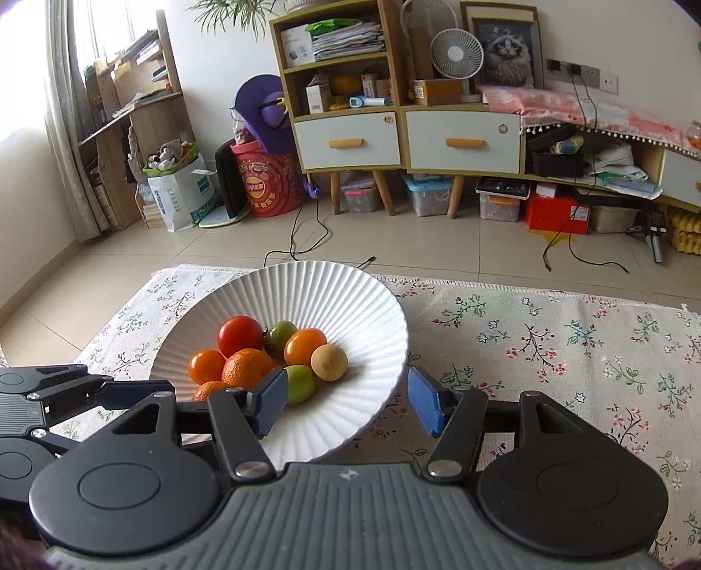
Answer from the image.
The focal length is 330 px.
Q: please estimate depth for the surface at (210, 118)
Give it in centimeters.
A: Approx. 134.6cm
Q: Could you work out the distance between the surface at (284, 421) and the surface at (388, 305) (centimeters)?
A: Approx. 11.2cm
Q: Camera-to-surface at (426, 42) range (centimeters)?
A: Approx. 78.5cm
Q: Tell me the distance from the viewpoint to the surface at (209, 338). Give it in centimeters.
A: Approx. 27.1cm
